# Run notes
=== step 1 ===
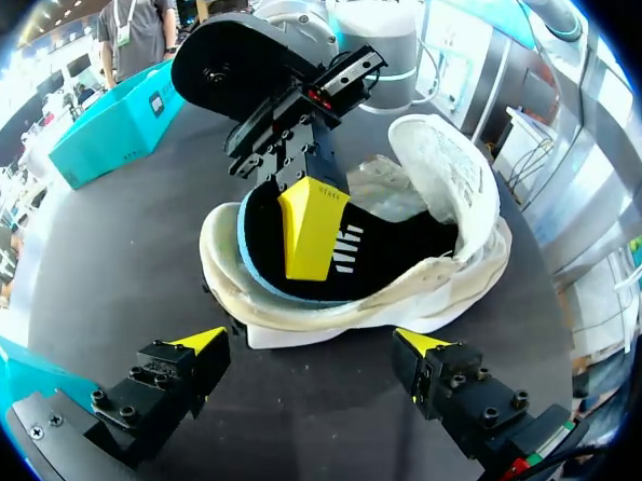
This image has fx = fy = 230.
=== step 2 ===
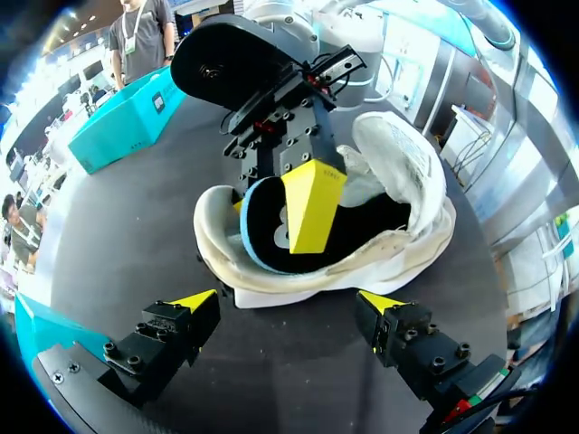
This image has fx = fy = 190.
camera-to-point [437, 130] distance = 1439 millimetres
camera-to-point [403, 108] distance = 1879 millimetres
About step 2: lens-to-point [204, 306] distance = 79 millimetres
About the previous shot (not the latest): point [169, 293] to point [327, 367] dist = 176 millimetres
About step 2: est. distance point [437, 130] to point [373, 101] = 1850 millimetres
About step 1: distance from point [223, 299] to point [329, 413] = 133 millimetres
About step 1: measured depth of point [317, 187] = 87 millimetres
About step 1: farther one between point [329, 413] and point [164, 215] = point [164, 215]
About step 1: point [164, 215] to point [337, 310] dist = 268 millimetres
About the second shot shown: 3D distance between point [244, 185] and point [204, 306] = 90 millimetres
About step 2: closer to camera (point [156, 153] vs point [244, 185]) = point [244, 185]
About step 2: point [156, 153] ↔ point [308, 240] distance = 409 millimetres
